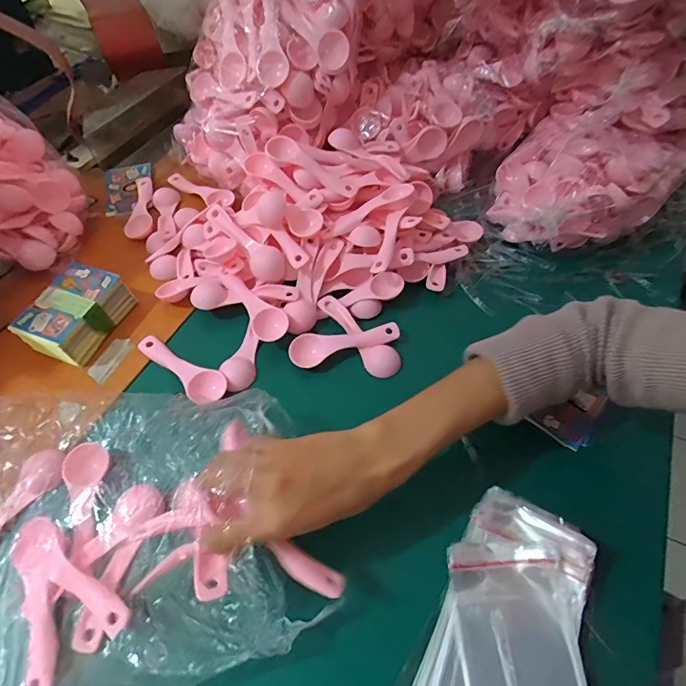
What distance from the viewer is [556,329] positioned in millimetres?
325

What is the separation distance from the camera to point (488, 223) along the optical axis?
1.764ft

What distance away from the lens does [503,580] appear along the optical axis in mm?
309

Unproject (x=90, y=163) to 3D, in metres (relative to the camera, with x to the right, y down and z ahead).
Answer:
(-0.348, -0.247, 0.600)

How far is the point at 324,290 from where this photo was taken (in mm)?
476

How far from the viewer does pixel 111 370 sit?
1.421 feet

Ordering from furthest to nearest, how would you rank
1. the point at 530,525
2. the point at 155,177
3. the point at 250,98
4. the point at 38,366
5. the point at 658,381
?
the point at 155,177 > the point at 250,98 > the point at 38,366 > the point at 530,525 > the point at 658,381

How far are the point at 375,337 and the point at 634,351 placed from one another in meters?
0.222

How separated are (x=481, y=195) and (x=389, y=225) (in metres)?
0.152

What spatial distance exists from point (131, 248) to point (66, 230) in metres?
0.070

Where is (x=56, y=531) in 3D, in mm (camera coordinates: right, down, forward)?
(-215, 142, 327)

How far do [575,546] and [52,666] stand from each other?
36.9 centimetres

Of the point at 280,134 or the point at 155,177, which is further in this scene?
the point at 155,177

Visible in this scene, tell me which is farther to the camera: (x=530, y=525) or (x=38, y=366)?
(x=38, y=366)

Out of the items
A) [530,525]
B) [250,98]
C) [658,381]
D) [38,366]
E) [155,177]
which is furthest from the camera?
[155,177]

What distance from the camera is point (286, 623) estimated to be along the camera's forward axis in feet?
0.987

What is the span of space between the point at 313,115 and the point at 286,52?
0.067 metres

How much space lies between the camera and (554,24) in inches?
17.53

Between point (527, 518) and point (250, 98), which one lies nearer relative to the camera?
point (527, 518)

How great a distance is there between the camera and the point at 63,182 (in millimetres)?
496

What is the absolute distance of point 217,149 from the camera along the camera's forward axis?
0.526 m

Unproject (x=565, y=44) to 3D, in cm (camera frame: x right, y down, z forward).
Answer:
(23.0, -30.8, 45.1)

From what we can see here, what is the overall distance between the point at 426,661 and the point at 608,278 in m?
0.416
